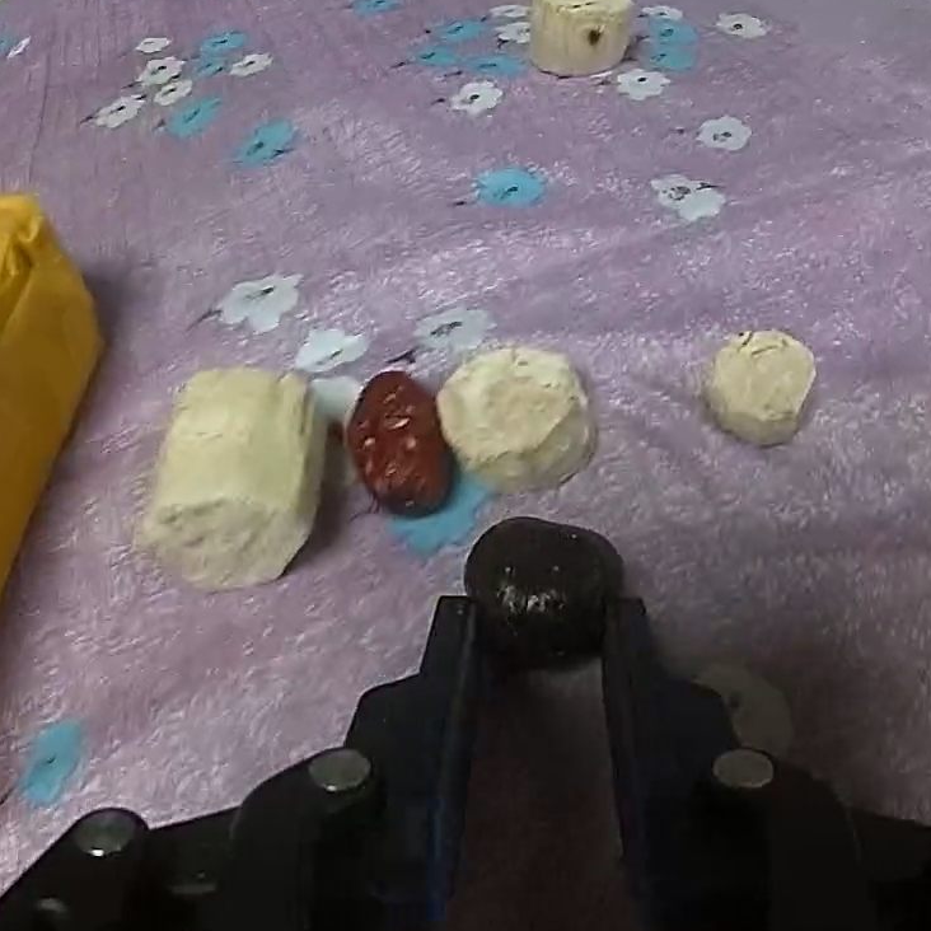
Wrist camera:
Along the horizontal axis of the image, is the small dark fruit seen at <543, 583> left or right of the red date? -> right
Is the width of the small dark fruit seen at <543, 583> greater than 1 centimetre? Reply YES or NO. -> YES
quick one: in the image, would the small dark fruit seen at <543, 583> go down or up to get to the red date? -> up
